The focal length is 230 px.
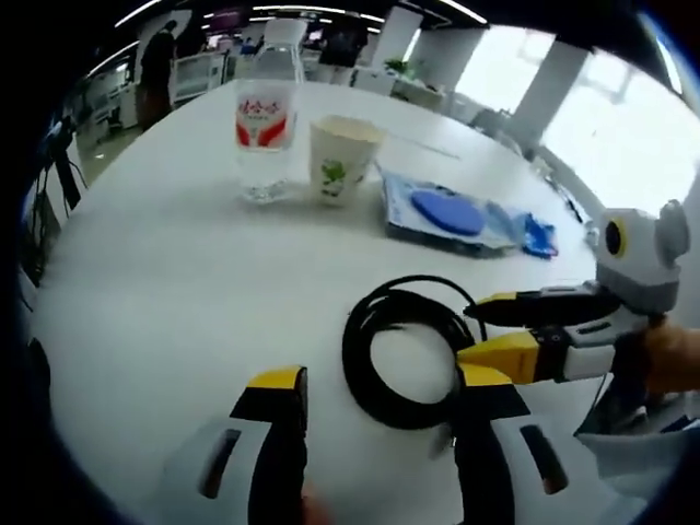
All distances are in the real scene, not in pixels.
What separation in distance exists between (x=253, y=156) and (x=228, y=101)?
1.620 ft

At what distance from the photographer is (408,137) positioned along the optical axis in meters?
0.467

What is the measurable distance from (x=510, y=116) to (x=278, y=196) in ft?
8.634

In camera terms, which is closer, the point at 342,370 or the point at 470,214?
the point at 342,370

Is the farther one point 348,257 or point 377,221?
point 377,221

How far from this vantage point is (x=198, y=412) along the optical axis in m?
0.091

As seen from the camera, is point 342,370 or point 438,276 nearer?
point 342,370

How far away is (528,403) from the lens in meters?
0.158

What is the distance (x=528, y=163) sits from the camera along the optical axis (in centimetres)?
106.5

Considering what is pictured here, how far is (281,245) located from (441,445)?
0.201m

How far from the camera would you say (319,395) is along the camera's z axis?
127mm

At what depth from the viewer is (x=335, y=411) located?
0.403ft

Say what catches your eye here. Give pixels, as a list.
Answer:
- counter [164, 284]

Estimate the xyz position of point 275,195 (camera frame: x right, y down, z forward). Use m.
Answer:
(-0.098, -0.076, 0.212)

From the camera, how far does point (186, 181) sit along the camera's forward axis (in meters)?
0.196

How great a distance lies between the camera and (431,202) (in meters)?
0.279

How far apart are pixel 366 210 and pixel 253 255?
0.426ft

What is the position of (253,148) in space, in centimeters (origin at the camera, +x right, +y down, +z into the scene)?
(-10.0, -10.2, 15.7)
